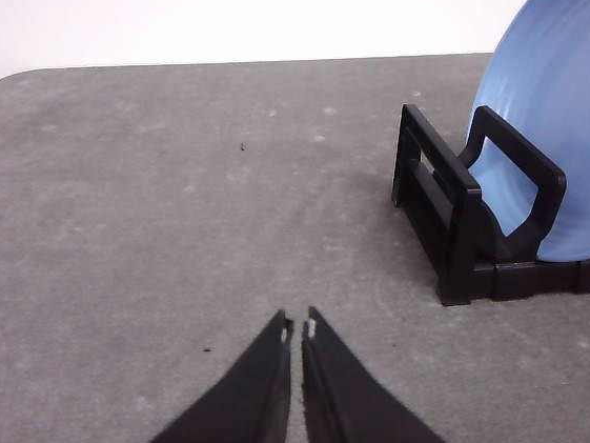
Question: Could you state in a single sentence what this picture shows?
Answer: The picture shows a gripper above a grey surface, with a light blue, plate-like object resting in a black rack to the right.

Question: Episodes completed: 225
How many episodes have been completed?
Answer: A total of 225 episodes have been completed.

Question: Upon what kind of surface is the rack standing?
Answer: A grey, speckled flat surface.

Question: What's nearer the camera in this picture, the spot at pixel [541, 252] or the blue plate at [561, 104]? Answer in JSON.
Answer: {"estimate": "spot at pixel [541, 252]"}

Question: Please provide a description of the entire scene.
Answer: A black rack stands on the right side of a grey, slightly marked surface, holding a round, light blue object that resembles a plate. The dark fingers of a gripper extend into view from the bottom edge. The rest of the surface is largely empty, and the background beyond it is white.

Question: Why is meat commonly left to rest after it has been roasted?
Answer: Resting allows the meat to retain more of its juices when it is carved.

